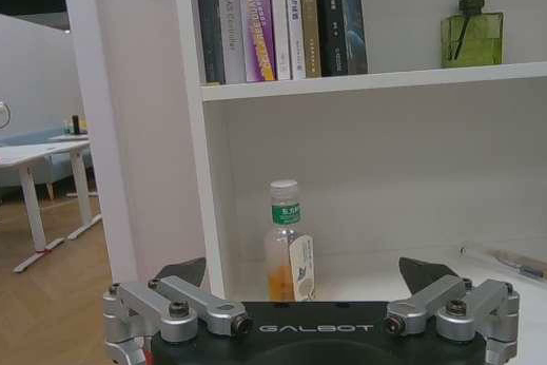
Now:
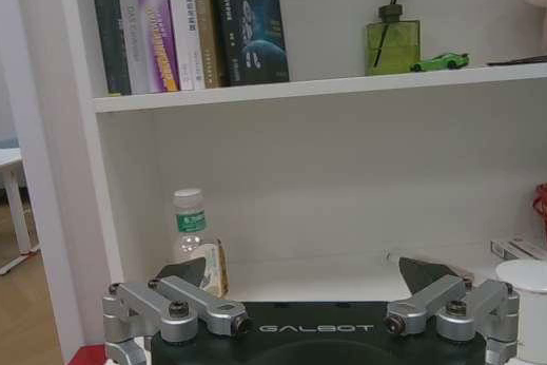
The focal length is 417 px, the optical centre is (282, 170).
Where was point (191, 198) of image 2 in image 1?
[288, 190]
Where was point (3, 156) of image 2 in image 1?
[20, 153]
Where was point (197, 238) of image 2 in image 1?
[292, 231]
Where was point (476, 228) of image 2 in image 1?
[546, 223]
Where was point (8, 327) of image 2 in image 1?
[31, 324]
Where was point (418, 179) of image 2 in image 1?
[490, 174]
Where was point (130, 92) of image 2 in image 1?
[225, 81]
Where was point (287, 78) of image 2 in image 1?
[366, 70]
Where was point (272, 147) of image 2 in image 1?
[345, 140]
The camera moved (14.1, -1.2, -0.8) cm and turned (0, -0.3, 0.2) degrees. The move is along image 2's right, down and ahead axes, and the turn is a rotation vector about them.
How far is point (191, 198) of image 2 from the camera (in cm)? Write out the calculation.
Same point in image 1: (288, 190)
Lens distortion: small
Corrected for the turn = (288, 190) rotated by (0, 0.3, -0.2) degrees = (290, 190)
Shift in x = 290 - 191 = 99 px
Pixels from centre = 290 - 282 = 8 px
Depth = (focal length * move right - pixels from centre * move ahead) / shift = (417 * 14.1 - 8 * (-0.8)) / 99 = (5879.7 - (-6.4)) / 99 = 5886.1 / 99 = 59.5 cm
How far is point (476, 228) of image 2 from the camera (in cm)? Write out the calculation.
Same point in image 1: (546, 223)
Lens distortion: small
Corrected for the turn = (546, 223) rotated by (0, 0.3, -0.2) degrees = (549, 222)
Shift in x = 549 - 476 = 73 px
Pixels from centre = 549 - 282 = 267 px
Depth = (focal length * move right - pixels from centre * move ahead) / shift = (417 * 14.1 - 267 * (-0.8)) / 73 = (5879.7 - (-213.6)) / 73 = 6093.3 / 73 = 83.5 cm
